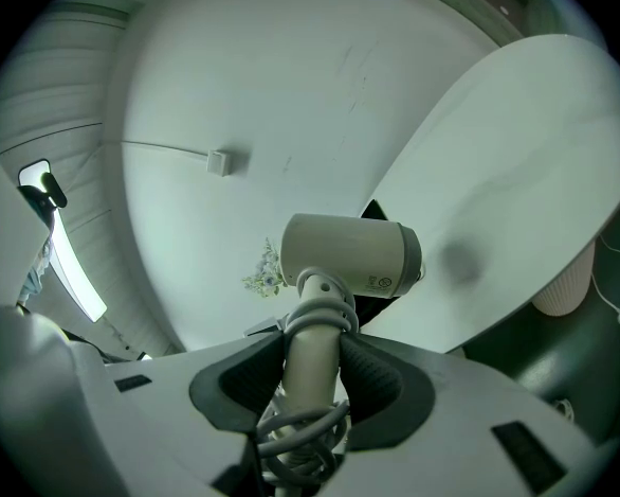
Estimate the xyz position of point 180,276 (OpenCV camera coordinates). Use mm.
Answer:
(-983, 206, 1007)

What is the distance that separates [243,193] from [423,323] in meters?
0.72

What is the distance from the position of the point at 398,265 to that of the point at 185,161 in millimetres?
924

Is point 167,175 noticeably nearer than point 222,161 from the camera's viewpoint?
No

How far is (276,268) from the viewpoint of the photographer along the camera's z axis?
609 mm

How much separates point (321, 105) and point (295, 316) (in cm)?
64.1

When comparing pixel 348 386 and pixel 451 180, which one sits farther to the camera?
pixel 451 180

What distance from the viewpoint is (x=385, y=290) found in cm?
12.3

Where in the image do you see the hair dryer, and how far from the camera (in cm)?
(349, 256), 12.1 cm

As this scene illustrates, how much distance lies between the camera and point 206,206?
0.70 meters

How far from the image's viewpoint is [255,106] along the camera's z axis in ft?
1.52

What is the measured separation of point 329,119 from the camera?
0.47m

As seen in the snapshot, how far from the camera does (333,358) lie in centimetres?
8.5

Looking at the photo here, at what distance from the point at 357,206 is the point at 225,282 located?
2.879 feet

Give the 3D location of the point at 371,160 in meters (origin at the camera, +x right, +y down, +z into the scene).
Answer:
(0.222, -0.315, 0.513)

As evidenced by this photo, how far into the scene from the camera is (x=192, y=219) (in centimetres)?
75.1

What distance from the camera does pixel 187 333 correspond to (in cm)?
161.3

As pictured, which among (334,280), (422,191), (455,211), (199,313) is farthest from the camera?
(199,313)
